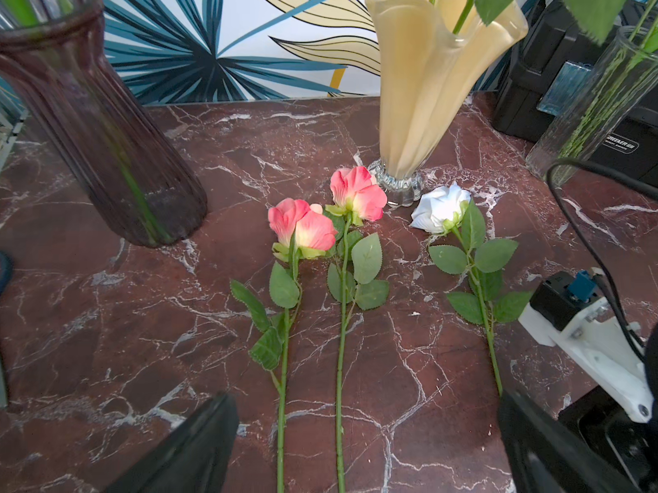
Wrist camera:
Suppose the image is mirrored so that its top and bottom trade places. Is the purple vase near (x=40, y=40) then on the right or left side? left
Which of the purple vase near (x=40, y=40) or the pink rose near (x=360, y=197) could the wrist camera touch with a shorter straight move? the purple vase
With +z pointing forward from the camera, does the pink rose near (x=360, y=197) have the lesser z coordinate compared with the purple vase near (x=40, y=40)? no
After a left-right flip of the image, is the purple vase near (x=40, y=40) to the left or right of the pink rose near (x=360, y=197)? right
